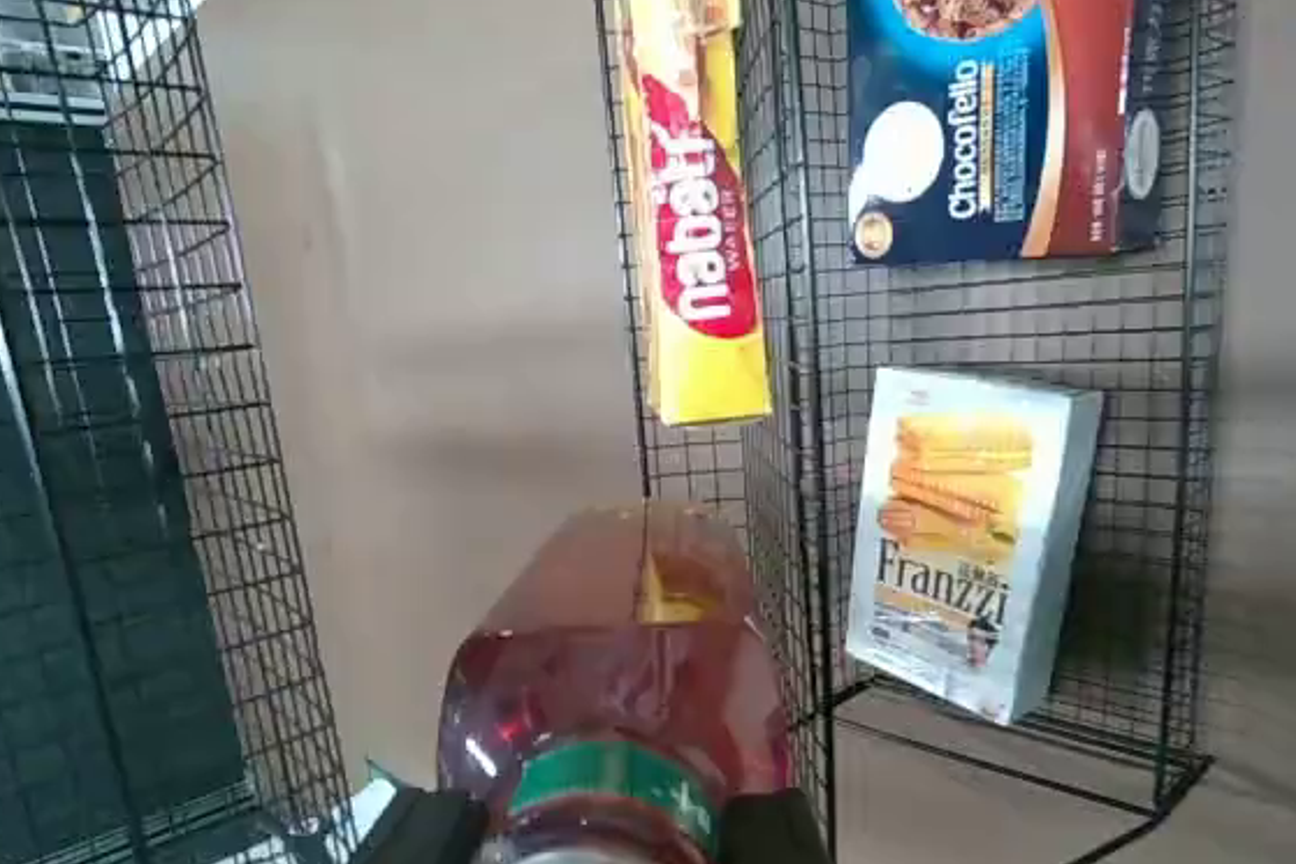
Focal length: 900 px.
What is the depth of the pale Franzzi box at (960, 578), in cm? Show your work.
True span ≈ 15.8 cm
Edge pixels: (943, 699), (990, 378)
Span in the image = sqrt((990 - 943)^2 + (699 - 378)^2) = 324 px
Distance = focal length * true span / span in the image = 900 * 15.8 / 324 = 43.9 cm
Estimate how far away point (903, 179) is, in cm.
39.3
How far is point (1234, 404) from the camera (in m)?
0.37
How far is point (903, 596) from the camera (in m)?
0.45
